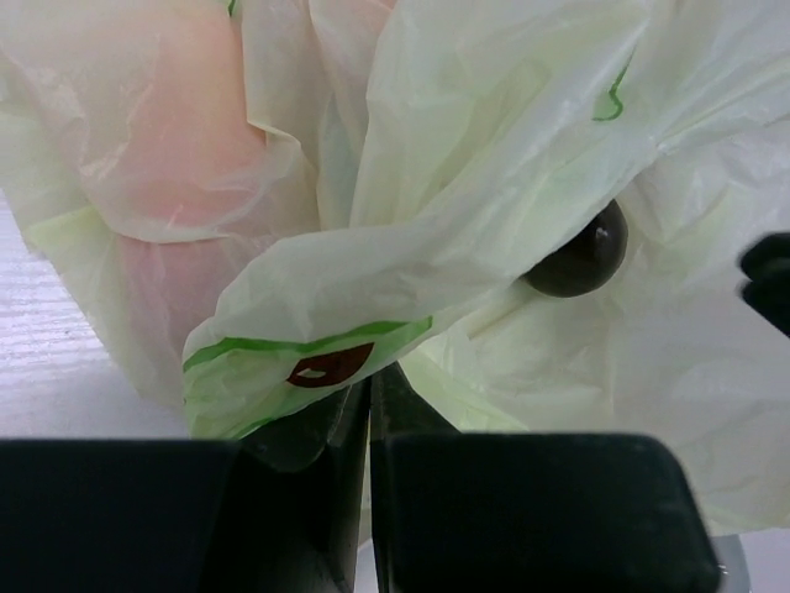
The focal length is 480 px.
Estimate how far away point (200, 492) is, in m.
0.032
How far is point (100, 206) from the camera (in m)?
0.181
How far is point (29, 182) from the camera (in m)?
0.176
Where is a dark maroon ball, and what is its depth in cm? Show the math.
Location: (583, 264)
Endpoints: (546, 294), (626, 227)
Apparent size = √((626 - 546)² + (294 - 227)²) = 104 px
Physical size ≈ 5.2 cm
Distance from the camera = focal length × physical size / apparent size = 480 × 5.2 / 104 = 24.0 cm
